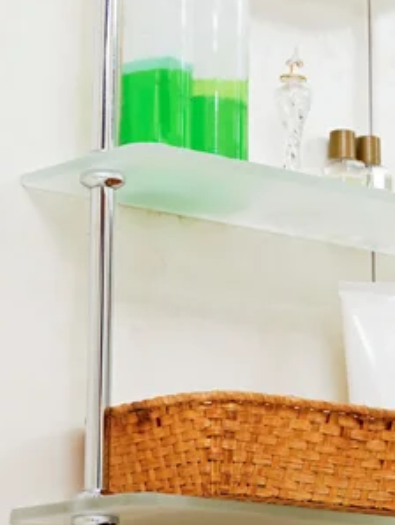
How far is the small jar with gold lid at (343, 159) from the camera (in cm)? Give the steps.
Edge pixels: (345, 128), (345, 180)
Real size ≈ 4.1 cm
Size in the image = 180 − 128 = 52 px
Focal length ≈ 3030 px
Distance = focal length × real size / size in the image = 3030 × 4.1 / 52 = 238.9 cm
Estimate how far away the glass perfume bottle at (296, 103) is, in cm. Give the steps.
Edge pixels: (295, 51), (295, 170)
Real size ≈ 9.4 cm
Size in the image = 170 − 51 = 119 px
Distance = focal length × real size / size in the image = 3030 × 9.4 / 119 = 239.3 cm
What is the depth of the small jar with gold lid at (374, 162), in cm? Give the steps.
Edge pixels: (365, 134), (380, 189)
Real size ≈ 4.6 cm
Size in the image = √((380 − 365)² + (189 − 134)²) = 57 px
Distance = focal length × real size / size in the image = 3030 × 4.6 / 57 = 244.5 cm
